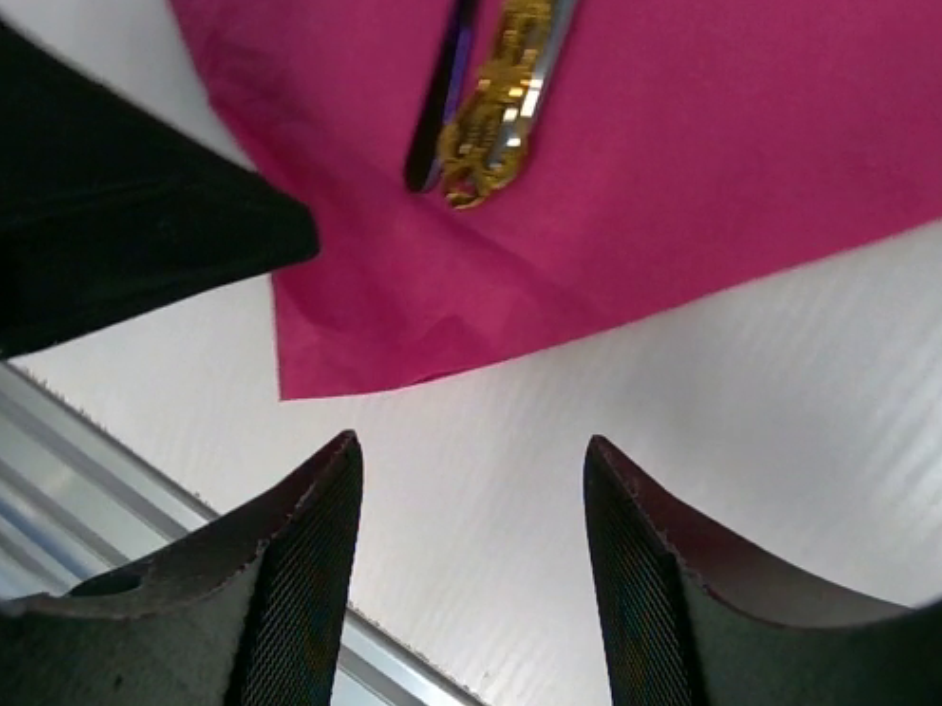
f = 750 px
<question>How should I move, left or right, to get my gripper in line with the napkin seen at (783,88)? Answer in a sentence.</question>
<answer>In the photo, the napkin seen at (783,88) is found to the right of the gripper.</answer>
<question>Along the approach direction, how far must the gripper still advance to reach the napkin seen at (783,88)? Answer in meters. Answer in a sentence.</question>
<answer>Moving straight along its axis, the tool tip reaches the level of the napkin seen at (783,88) after 0.079 m.</answer>
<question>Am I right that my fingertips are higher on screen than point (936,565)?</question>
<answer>Yes.</answer>
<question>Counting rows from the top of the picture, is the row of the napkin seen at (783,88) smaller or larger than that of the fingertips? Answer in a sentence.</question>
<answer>The row number is smaller for the napkin seen at (783,88).</answer>
